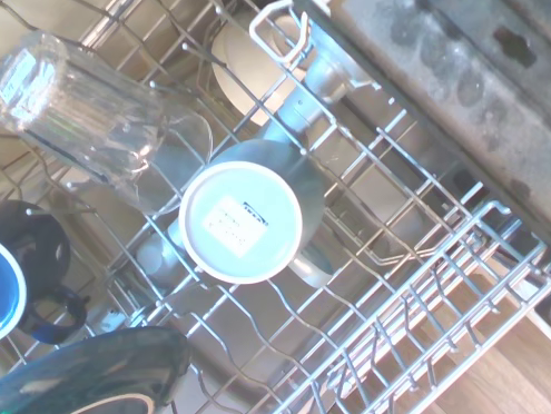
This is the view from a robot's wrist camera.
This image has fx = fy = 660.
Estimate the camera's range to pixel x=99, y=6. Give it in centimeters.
Roughly 50.5 cm.
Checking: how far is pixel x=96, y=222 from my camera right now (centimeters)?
Its depth is about 55.6 cm.
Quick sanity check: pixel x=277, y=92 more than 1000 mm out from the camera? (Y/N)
N
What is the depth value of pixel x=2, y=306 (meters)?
Roughly 0.465 m from the viewpoint.
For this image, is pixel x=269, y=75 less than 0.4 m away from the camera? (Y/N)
N
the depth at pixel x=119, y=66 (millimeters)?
Roughly 542 mm.
